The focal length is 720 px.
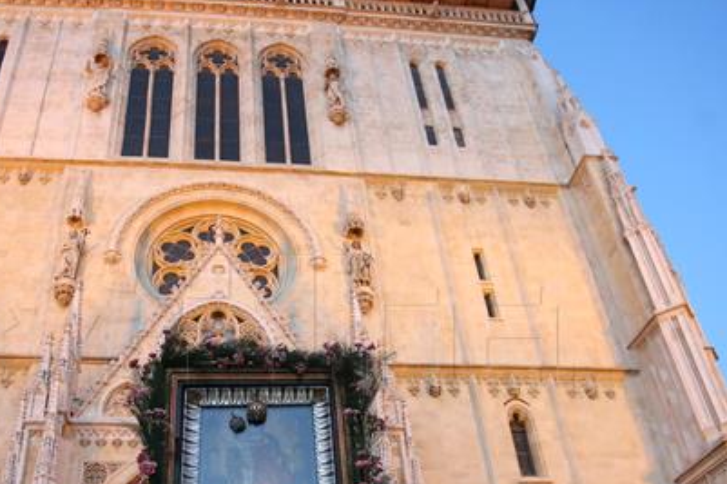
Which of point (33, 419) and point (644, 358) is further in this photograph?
point (644, 358)

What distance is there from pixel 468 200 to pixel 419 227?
1549 mm

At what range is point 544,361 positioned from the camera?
547 inches

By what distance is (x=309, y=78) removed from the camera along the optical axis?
1896 cm

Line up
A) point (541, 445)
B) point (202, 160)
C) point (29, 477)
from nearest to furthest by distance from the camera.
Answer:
1. point (29, 477)
2. point (541, 445)
3. point (202, 160)

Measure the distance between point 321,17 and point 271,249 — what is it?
8.45 m

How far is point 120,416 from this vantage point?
1081cm

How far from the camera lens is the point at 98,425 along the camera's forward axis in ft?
34.6

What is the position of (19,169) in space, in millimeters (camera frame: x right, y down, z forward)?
(-7276, -1543, 14598)

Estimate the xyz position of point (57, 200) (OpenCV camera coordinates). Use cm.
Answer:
(-629, -86, 1421)

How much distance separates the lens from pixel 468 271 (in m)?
15.2

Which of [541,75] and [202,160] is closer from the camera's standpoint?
[202,160]

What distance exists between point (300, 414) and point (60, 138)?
12593 millimetres

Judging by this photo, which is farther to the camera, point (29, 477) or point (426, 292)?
point (426, 292)

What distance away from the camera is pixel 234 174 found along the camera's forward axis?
51.7 feet

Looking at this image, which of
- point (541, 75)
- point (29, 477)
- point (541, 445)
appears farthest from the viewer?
point (541, 75)

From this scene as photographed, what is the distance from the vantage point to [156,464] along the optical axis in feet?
15.2

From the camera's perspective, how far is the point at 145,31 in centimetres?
1886

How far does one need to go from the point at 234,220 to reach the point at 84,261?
3513mm

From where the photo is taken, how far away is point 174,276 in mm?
13963

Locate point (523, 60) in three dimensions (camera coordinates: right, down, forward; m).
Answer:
(4.22, -4.84, 21.03)

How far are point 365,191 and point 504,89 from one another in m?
5.91

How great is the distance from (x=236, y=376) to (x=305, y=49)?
627 inches
